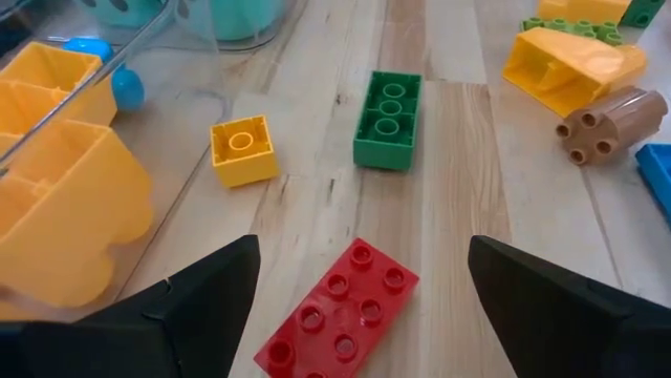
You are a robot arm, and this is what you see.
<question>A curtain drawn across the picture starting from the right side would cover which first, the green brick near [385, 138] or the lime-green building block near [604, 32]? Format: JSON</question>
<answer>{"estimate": "the lime-green building block"}</answer>
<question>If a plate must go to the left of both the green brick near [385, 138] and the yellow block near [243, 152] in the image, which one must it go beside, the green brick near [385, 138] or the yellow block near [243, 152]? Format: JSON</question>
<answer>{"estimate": "the yellow block"}</answer>
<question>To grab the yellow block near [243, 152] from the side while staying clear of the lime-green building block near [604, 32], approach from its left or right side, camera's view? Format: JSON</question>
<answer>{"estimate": "left"}</answer>
